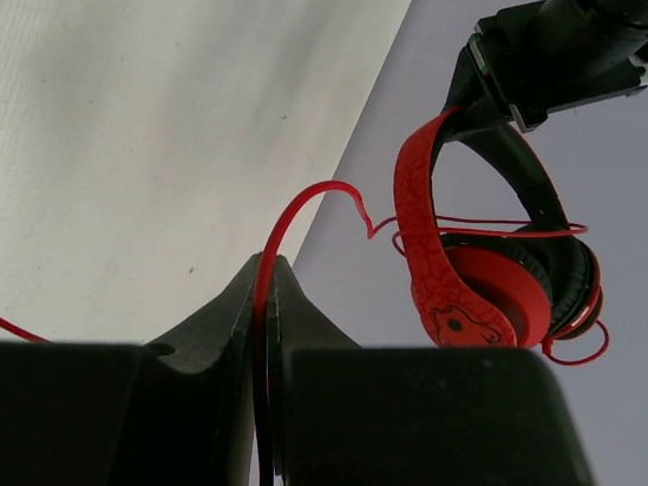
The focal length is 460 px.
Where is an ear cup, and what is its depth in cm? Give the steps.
Position in the image: (501, 270)
Opposite edges: (469, 235), (548, 325)
Size in the image = √((548 - 469)² + (325 - 235)²) = 120 px
True size ≈ 7.1 cm
Depth = focal length × true size / size in the image = 460 × 7.1 / 120 = 27.2 cm
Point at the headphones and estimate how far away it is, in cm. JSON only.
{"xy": [484, 290], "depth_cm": 27.7}
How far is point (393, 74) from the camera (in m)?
0.667
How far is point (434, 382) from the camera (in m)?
0.037
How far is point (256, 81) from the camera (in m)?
0.481
